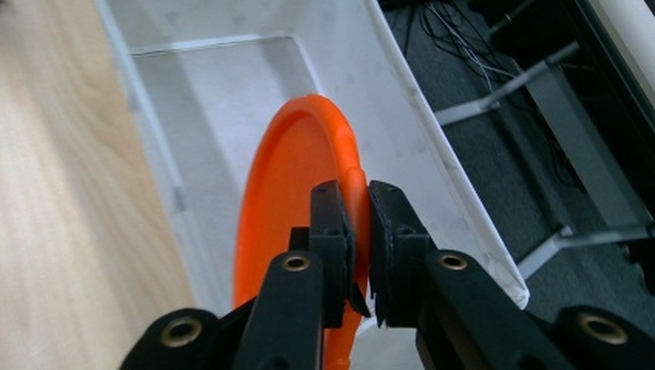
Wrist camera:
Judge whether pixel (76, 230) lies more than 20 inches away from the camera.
no
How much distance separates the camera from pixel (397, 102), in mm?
405 millimeters or so.
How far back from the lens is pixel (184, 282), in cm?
I'd estimate 39.1 centimeters.
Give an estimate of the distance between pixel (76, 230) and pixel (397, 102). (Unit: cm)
They're about 39.2 centimeters apart.
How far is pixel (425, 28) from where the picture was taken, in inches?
Roughly 67.9 inches.
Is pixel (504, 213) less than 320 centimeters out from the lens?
yes
